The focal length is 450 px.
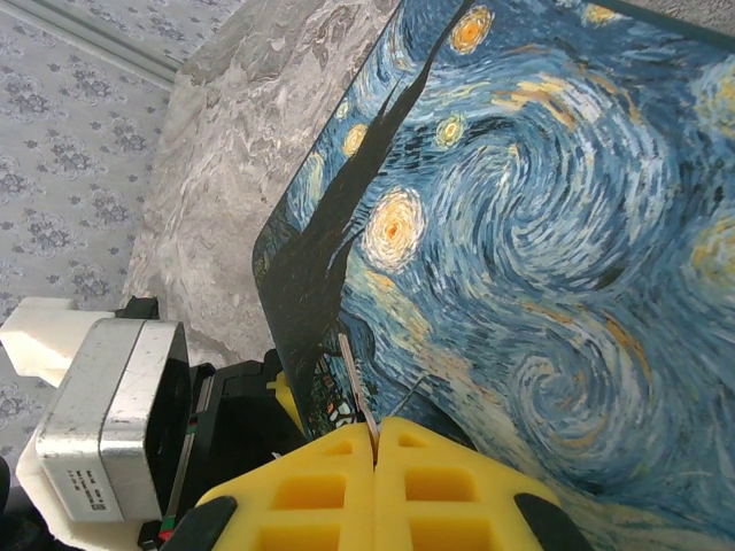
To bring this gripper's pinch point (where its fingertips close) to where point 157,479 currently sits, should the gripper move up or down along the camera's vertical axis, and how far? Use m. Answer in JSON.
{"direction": "down", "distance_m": 0.019}

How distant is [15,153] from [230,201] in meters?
0.41

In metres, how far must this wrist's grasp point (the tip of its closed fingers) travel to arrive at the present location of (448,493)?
0.02

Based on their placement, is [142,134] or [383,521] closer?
[383,521]

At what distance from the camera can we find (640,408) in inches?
2.70

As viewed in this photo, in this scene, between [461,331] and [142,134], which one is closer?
[461,331]

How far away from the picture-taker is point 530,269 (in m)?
0.09

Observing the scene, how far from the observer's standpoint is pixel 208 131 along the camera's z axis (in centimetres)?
49.6

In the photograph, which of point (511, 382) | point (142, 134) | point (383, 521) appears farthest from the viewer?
point (142, 134)

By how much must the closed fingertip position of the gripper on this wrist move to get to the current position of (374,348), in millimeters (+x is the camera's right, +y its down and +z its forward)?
(0, -17, 22)

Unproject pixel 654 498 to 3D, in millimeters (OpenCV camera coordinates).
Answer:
(42, 33, 65)

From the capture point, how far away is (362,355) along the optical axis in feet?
0.39

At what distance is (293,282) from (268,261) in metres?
0.02

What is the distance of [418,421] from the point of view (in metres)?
0.10

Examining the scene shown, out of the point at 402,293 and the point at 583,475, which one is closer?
the point at 583,475

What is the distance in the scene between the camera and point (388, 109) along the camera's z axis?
133 millimetres

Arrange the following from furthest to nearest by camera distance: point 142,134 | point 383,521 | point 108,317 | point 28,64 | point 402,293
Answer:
point 142,134
point 28,64
point 108,317
point 402,293
point 383,521

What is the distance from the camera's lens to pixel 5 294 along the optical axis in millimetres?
585

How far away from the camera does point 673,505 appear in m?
0.06

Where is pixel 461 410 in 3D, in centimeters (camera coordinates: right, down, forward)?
(1.9, 2.8, 9.2)

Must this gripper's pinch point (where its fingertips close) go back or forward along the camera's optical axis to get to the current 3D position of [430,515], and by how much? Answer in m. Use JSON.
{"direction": "back", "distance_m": 0.034}

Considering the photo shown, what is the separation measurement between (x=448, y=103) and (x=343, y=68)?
0.22 meters

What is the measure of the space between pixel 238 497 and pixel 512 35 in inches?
4.33

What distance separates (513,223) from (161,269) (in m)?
0.49

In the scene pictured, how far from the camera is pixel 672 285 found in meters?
0.07

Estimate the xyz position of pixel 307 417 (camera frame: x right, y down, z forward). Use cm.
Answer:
(-1.8, 4.1, 13.1)

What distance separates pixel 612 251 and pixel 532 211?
18 millimetres
